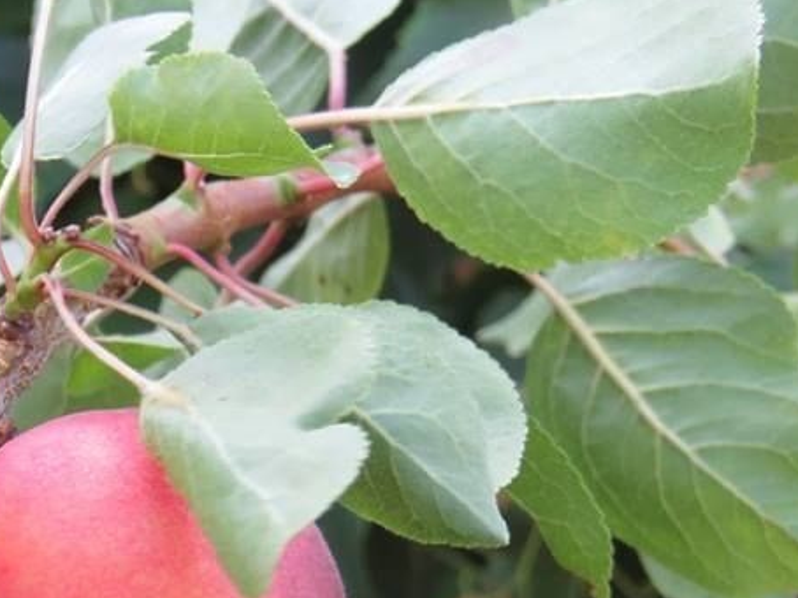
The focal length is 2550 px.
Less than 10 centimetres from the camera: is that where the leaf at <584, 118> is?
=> no
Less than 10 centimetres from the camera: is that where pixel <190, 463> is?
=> no
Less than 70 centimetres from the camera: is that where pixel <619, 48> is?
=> yes
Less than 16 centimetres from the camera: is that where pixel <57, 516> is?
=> no
